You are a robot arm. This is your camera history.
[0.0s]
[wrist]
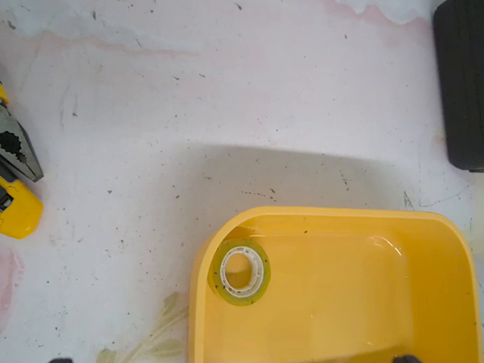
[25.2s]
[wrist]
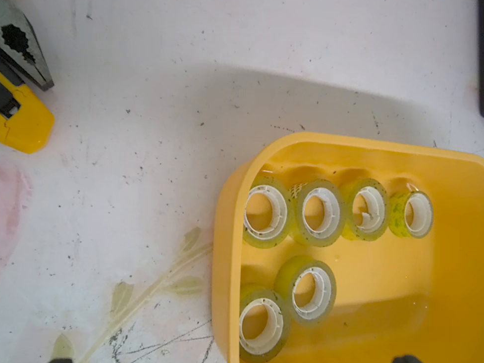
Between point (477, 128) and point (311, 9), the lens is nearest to point (311, 9).
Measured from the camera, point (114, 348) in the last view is 20.9 centimetres away.
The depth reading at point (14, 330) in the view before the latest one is 21.1 centimetres.
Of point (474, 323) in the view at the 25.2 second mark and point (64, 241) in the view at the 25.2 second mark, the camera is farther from point (474, 323) in the view at the 25.2 second mark.
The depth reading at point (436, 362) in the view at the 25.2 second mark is 27.2 centimetres.
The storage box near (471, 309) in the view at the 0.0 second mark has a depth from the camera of 28.3 centimetres.
